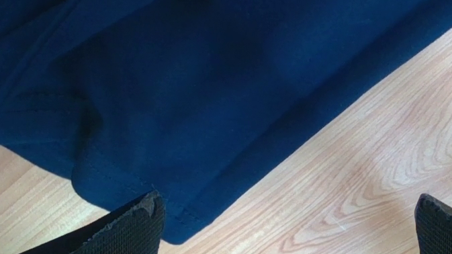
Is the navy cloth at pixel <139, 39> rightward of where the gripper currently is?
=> no
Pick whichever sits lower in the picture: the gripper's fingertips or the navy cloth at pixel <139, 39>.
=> the gripper's fingertips
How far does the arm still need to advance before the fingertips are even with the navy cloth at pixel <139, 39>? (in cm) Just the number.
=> 5.3
